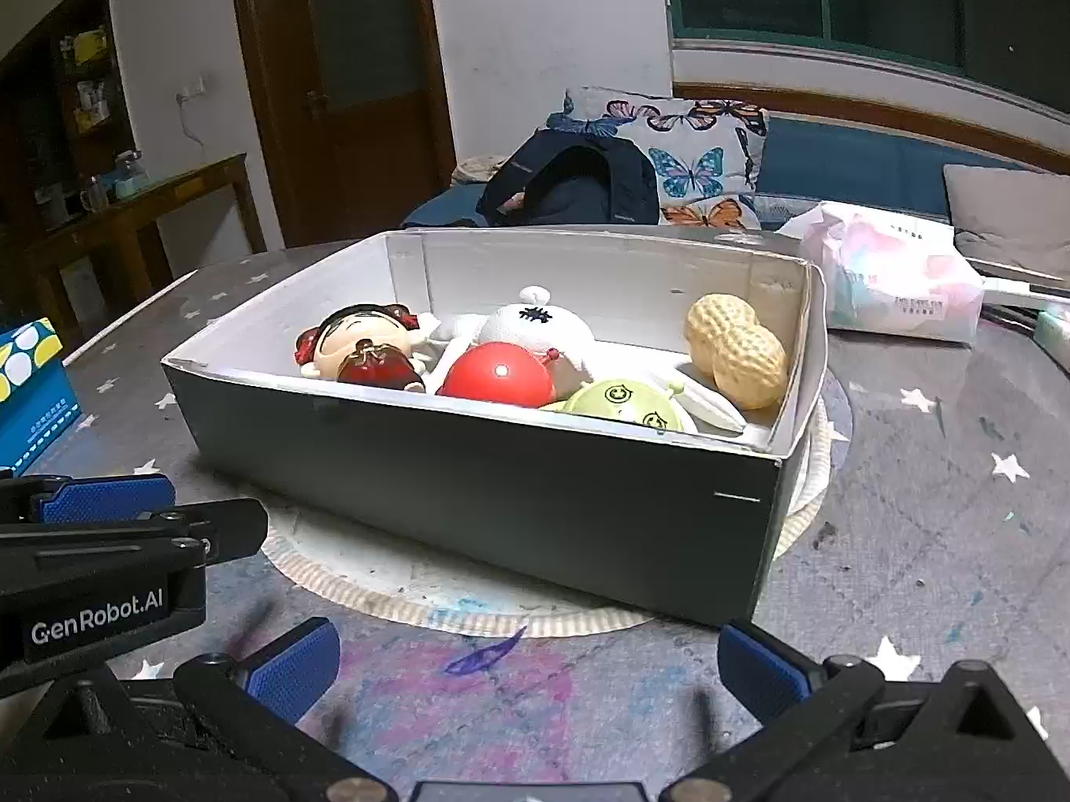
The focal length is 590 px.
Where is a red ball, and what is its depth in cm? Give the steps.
Position in the image: (499, 371)
Opposite edges: (452, 365), (551, 380)
Span in the image = sqrt((551 - 452)**2 + (380 - 365)**2) = 100 px
Real span ~ 4.3 cm
Distance from the camera = focal length * real span / span in the image = 590 * 4.3 / 100 = 25.4 cm
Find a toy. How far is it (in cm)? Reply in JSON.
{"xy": [372, 364], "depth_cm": 25.9}
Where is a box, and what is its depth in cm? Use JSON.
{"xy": [661, 521], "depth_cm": 16.5}
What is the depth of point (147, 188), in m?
1.792
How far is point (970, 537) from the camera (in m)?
0.195
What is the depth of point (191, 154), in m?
2.058
